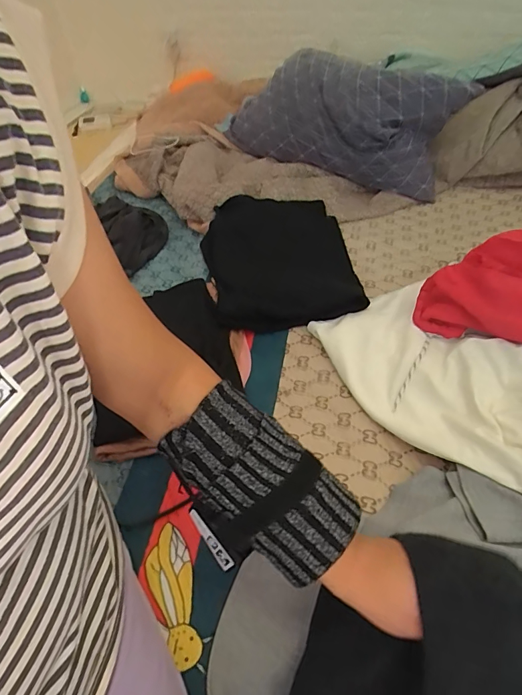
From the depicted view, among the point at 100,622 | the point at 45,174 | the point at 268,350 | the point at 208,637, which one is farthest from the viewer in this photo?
the point at 268,350

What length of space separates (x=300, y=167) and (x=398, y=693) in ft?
3.353

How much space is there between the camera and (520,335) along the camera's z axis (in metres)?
0.555

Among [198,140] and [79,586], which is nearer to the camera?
[79,586]

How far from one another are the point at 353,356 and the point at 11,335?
524 millimetres

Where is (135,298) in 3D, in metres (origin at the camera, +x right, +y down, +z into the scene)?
(-0.097, -0.038, 0.319)

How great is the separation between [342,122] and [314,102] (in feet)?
0.455

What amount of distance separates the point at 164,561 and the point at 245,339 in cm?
36.1

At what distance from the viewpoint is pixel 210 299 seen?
2.392ft

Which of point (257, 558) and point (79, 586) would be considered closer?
point (79, 586)

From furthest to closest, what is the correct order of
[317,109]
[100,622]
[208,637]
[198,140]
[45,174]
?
[198,140], [317,109], [208,637], [100,622], [45,174]

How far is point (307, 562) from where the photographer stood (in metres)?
0.322

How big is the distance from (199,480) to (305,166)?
3.016 ft

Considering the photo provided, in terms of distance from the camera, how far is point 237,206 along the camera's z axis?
2.890ft

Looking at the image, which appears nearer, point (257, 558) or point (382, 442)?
point (257, 558)

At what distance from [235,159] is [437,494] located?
1004mm

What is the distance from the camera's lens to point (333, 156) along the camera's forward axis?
1004 millimetres

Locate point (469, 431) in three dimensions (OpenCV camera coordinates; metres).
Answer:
(0.266, 0.107, 0.525)

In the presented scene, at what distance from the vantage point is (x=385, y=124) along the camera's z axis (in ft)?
3.040

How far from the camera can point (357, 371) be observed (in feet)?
2.109

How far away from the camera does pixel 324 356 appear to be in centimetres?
67.9

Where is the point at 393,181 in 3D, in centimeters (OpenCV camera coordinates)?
(31.9, -39.9, 98.9)

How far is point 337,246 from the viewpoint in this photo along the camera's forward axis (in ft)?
2.903
